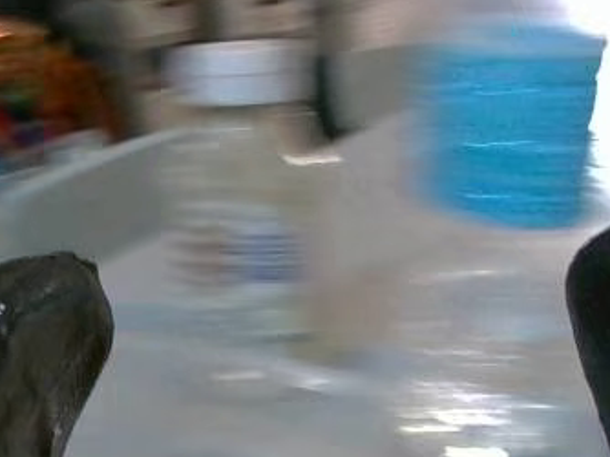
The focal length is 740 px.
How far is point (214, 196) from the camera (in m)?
0.271
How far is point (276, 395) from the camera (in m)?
0.293
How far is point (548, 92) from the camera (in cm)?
20.2
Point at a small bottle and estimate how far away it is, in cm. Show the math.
Position in the image: (238, 200)
Endpoints: (237, 42), (241, 340)
Size in the image = sqrt((241 - 237)^2 + (340 - 42)^2) = 298 px
Real size: about 11.0 cm
Distance = focal length * real size / size in the image = 740 * 11.0 / 298 = 27.3 cm
